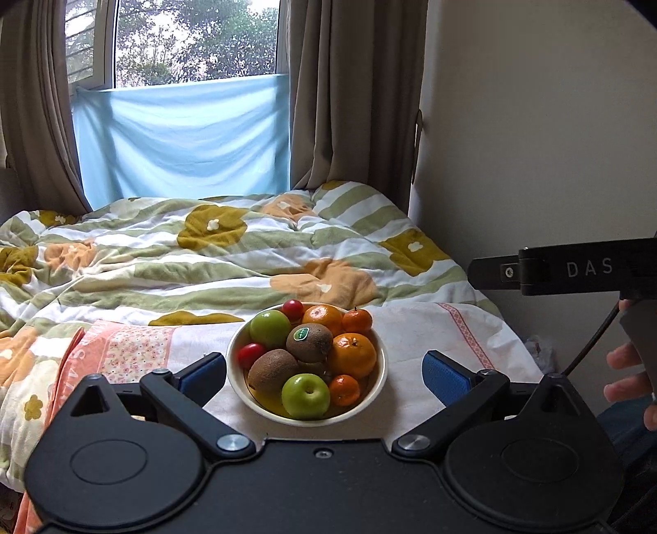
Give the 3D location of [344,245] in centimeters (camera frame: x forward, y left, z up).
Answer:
(95.2, -6.5, 12.5)

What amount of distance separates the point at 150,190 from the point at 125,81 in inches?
24.69

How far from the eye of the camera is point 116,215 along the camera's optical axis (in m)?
1.10

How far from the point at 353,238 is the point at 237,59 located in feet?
3.61

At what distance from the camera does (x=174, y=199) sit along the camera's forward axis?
1.09 m

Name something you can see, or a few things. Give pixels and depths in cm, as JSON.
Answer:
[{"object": "white bowl", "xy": [382, 372], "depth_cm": 35.1}, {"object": "small orange", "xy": [344, 389], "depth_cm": 32.7}, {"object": "blue sheet", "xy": [185, 136], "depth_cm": 128.3}, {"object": "green sticker", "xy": [301, 334], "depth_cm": 35.4}, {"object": "brown kiwi", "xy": [273, 370], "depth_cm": 33.0}, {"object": "green apple", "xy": [306, 395], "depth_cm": 30.1}]

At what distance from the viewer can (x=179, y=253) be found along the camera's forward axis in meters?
0.91

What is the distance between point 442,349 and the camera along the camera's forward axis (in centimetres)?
43.0

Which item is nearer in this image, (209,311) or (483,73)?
(209,311)

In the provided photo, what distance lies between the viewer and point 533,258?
0.376 ft

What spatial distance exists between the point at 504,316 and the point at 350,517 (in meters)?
1.12

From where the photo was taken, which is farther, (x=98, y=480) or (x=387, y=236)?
(x=387, y=236)

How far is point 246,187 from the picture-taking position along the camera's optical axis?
1.50 meters

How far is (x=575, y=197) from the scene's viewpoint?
612 millimetres

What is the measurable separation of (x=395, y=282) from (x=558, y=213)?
55.2 cm

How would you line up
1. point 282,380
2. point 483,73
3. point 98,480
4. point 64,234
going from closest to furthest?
point 98,480, point 282,380, point 483,73, point 64,234

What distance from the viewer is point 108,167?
122.6cm

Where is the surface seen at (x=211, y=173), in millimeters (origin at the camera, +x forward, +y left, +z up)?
(1422, 577, 572)
